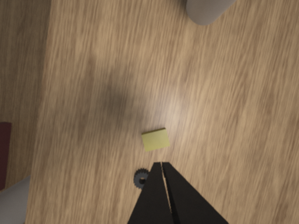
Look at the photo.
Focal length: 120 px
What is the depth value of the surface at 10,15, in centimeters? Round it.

107 cm

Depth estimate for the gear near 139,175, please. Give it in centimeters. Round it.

21 cm

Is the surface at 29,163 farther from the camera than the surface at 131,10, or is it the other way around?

The surface at 29,163

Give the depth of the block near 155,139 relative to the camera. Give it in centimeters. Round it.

20 cm

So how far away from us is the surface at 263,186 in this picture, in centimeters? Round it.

23 cm

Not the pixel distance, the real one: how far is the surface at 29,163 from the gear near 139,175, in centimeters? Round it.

158 cm

